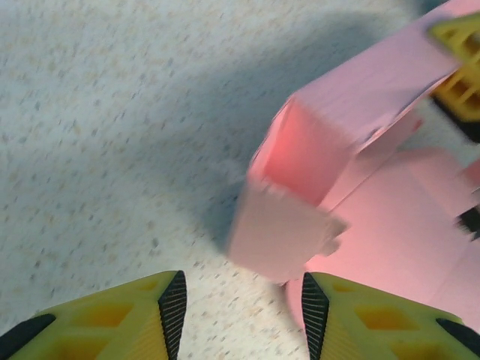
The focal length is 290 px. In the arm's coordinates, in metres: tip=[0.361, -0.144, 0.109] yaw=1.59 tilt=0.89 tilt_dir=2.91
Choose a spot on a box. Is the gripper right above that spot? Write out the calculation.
Box: at (314, 158)
Where the gripper would land: (196, 291)
Gap right in the image ≈ 0.034 m
Gap up in the image ≈ 0.053 m
Image right, in the arm's axes = (cos(yaw), sin(yaw)) = (cos(1.59), sin(1.59)) = (-0.019, 1.000)
Image up, in the arm's axes = (-sin(yaw), cos(yaw)) = (-1.000, -0.019)
Move = gap right × image right + gap up × image up = 0.034 × (-0.019, 1.000) + 0.053 × (-1.000, -0.019) = (-0.054, 0.033) m
Target = tip + move = (0.361, -0.144) + (-0.054, 0.033) = (0.307, -0.111) m
Length of the move = √((-0.054)² + 0.033²) = 0.063 m
Lined up (within 0.02 m)? 0.063 ≥ 0.02, so no
